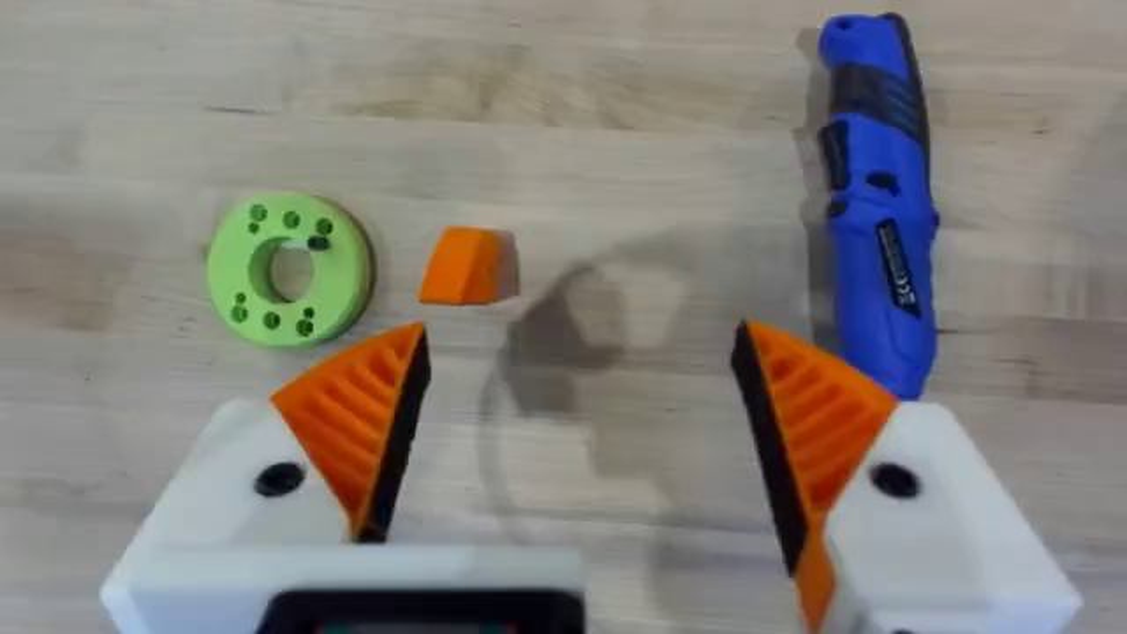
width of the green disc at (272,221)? The green disc at (272,221): about 0.090 m.
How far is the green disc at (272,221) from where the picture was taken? Maybe 0.358 m.
